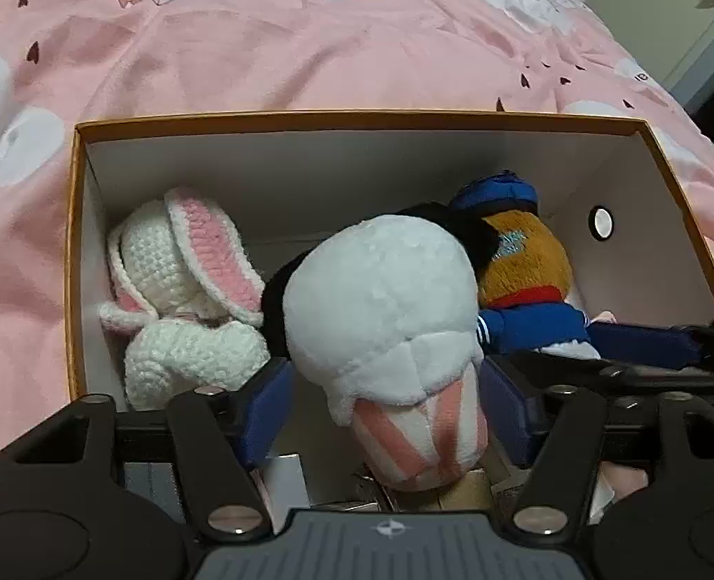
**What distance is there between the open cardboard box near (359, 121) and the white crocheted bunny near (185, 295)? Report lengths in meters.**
0.105 m

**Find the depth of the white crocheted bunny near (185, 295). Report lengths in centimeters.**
21.4 cm

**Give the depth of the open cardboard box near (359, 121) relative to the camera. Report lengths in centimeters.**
21.5 cm

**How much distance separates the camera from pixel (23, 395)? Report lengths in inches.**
8.5 in

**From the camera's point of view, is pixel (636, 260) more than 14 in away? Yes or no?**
No

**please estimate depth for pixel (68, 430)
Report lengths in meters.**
0.086 m

